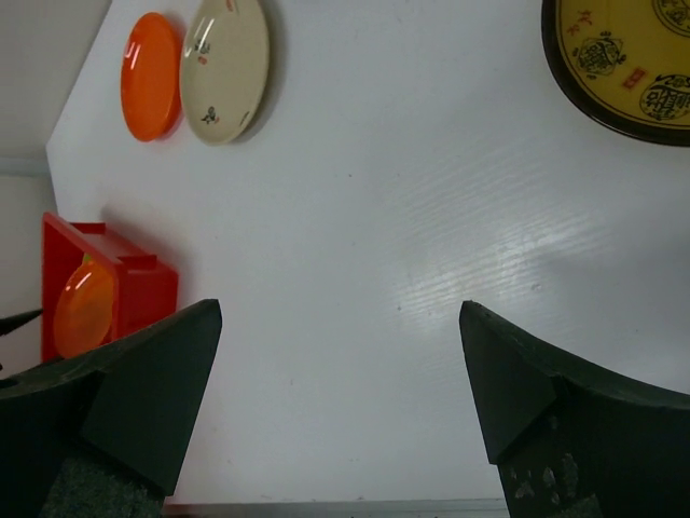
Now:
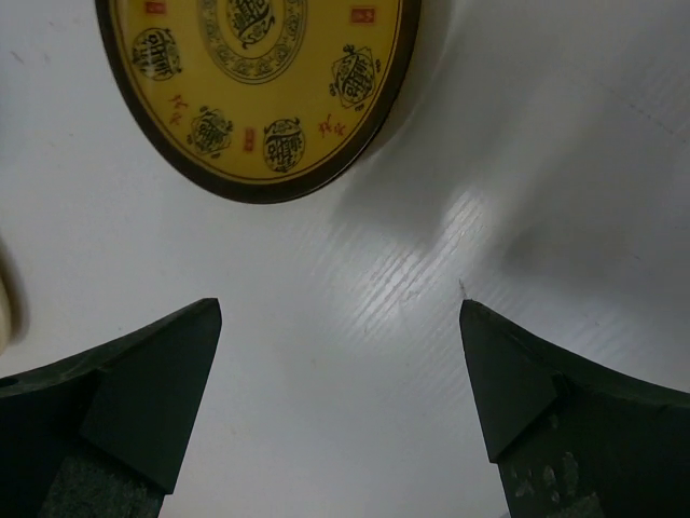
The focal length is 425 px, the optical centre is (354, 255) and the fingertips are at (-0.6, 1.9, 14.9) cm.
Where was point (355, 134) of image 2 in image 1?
out of view
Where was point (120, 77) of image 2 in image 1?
out of view
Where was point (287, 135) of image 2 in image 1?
[679, 91]
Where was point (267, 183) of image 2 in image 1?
[633, 120]
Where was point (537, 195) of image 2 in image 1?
out of view
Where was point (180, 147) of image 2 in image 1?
[565, 54]
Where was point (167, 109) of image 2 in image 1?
[571, 18]
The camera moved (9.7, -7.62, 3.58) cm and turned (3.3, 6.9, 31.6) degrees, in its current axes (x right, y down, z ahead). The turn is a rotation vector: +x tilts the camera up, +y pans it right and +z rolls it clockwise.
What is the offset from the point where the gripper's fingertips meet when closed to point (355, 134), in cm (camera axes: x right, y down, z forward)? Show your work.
Match in image 1: out of view, so can't triangulate
Depth by eye ~ 16.1 cm
Right of the camera = (x - centre x) * depth / focal length = (355 - 354) * 16.1 / 425 = 0.0 cm
Down from the camera = (y - centre y) * depth / focal length = (134 - 255) * 16.1 / 425 = -4.6 cm
Offset = (right, down, depth) - fingertips = (0.0, -4.6, 16.1) - (-0.6, 1.9, 14.9) = (0.6, -6.5, 1.2) cm
Between the fingers? no
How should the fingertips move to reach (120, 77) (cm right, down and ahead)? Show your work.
Match in image 1: out of view, so can't triangulate
Depth by eye ~ 19.6 cm
Right of the camera ~ -11.0 cm
Down from the camera ~ -8.4 cm
Offset = (right, down, depth) - fingertips = (-11.0, -8.4, 19.6) - (-0.6, 1.9, 14.9) = (-10.4, -10.3, 4.7) cm
Between the fingers? no
